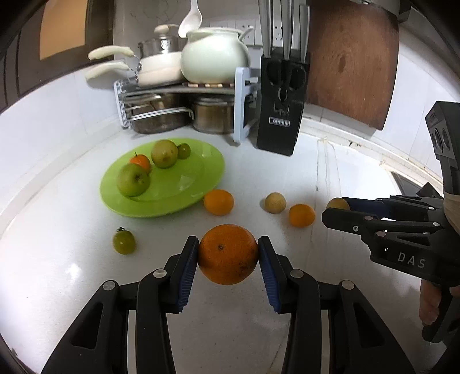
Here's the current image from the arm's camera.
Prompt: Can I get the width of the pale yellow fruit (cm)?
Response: 2.9 cm

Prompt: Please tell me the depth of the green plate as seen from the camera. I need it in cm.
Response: Maybe 26.9 cm.

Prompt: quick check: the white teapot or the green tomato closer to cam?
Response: Closer: the green tomato

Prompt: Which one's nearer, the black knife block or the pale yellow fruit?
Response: the pale yellow fruit

